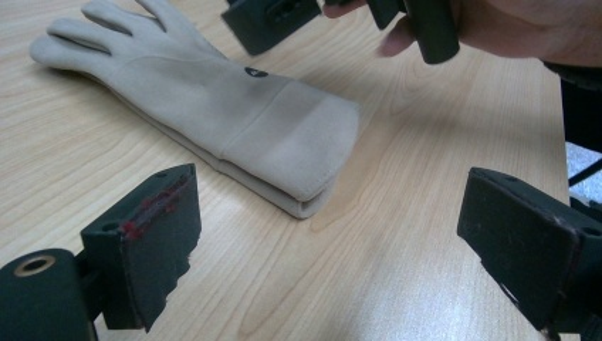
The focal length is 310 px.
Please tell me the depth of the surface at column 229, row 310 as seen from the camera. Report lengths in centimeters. Maybe 12.8 cm.
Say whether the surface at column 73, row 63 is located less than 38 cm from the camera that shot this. yes
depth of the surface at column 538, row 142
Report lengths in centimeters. Roughly 23.9 cm.
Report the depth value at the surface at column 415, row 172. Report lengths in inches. Its depth is about 7.8 in.
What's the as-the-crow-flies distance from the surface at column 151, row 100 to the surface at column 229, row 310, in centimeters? My estimate is 13.5 cm.
